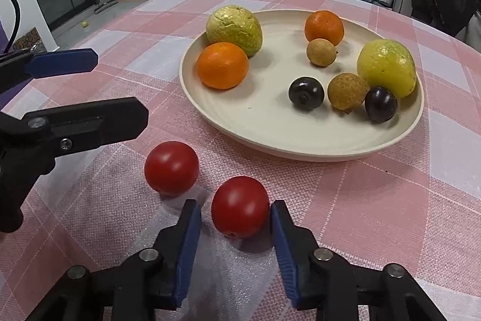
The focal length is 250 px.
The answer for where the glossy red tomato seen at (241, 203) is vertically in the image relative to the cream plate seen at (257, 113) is down.
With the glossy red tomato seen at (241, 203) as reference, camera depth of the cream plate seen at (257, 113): farther.
